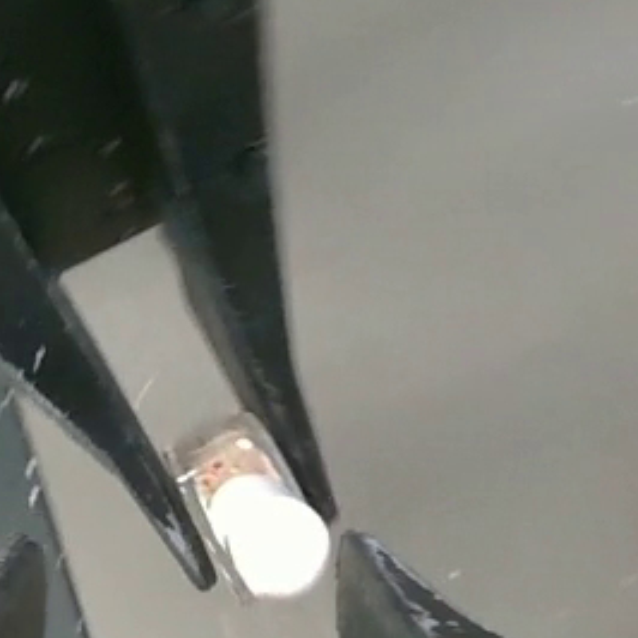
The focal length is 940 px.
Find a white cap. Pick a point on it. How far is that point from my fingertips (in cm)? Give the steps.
Where the fingertips would meet: at (192, 555), depth ≈ 14.9 cm
White cap: at (277, 540), depth ≈ 15.8 cm
Ahead = object depth - fingertip depth = 15.8 - 14.9 = 0.9 cm
Right of the fingertips ≈ 1.4 cm
Down from the fingertips ≈ -0.1 cm
Total distance = √(ahead² + right² + down²) = √(0.9² + 1.4² + (-0.1)²) = 1.7 cm
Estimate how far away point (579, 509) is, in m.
0.464
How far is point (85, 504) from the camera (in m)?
0.523
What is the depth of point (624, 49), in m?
0.505
